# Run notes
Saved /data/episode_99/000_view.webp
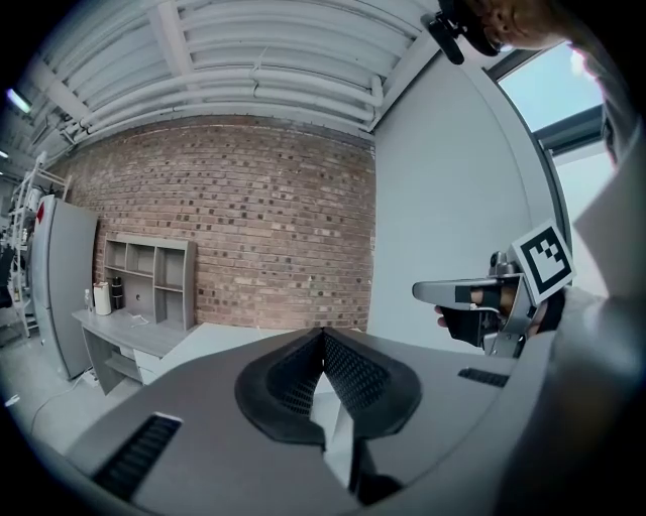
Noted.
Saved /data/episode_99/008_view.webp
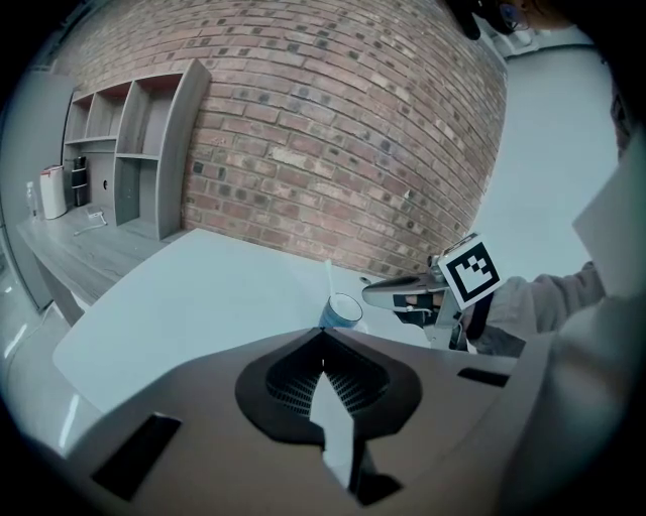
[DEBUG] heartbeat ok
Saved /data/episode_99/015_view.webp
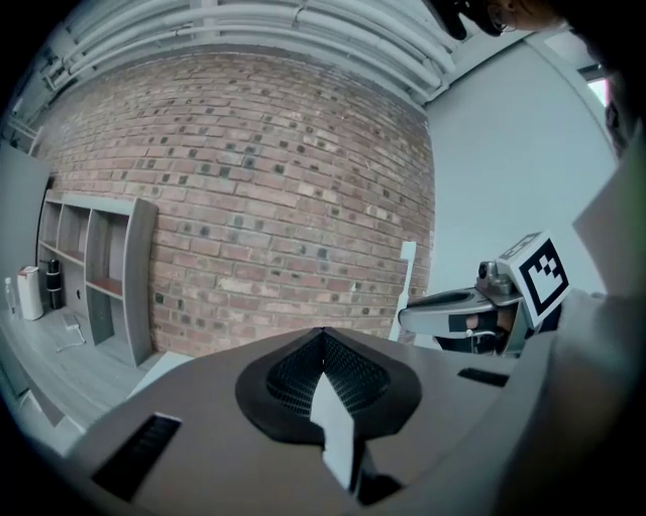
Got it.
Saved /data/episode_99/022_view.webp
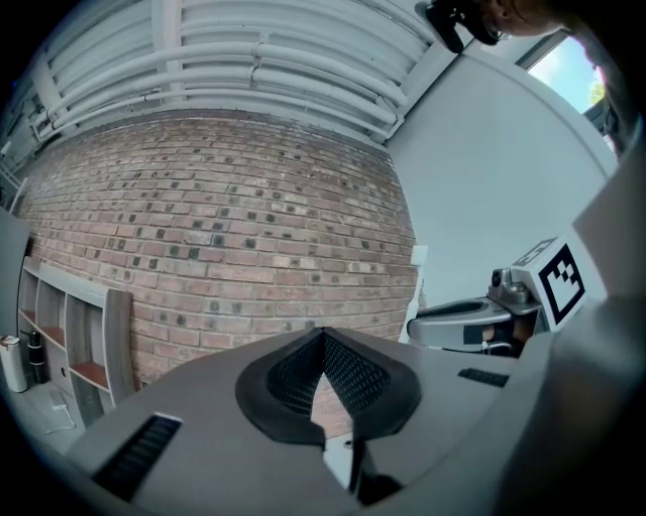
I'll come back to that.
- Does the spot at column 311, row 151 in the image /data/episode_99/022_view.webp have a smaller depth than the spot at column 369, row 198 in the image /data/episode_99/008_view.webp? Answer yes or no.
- No.
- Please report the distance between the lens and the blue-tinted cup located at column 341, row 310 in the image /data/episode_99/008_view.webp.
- 27.8 centimeters.
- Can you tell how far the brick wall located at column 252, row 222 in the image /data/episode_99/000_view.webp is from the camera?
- 100.3 centimeters.
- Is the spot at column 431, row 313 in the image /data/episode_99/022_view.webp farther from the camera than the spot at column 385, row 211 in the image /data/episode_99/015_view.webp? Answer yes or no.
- No.
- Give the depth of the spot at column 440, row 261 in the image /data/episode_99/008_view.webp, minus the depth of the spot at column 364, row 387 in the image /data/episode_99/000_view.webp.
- 8.6 centimeters.
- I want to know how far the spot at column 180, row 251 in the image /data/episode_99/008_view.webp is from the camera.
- 35.9 centimeters.
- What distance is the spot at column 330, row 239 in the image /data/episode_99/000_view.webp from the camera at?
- 115.1 centimeters.
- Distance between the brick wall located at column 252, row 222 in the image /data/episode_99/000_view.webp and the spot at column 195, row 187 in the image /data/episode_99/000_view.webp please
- 54.4 centimeters.
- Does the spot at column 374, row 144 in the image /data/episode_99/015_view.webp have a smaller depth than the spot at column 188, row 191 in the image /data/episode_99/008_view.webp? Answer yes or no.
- No.
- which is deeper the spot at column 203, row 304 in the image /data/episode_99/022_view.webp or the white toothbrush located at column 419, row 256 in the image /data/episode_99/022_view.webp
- The spot at column 203, row 304 in the image /data/episode_99/022_view.webp.
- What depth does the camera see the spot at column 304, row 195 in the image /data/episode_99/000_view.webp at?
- 110.5 centimeters.
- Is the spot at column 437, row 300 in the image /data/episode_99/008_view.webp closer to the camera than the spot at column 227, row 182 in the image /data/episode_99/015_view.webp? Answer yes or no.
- Yes.
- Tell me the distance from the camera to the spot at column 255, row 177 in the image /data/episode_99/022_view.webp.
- 61.1 centimeters.
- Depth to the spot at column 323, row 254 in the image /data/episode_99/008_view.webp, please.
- 62.8 centimeters.
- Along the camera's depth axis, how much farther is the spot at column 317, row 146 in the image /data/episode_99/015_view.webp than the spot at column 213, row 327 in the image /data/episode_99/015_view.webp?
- 10.1 centimeters.
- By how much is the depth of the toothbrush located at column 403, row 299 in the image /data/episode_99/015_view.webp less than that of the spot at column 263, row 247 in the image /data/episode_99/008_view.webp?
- 40.3 centimeters.
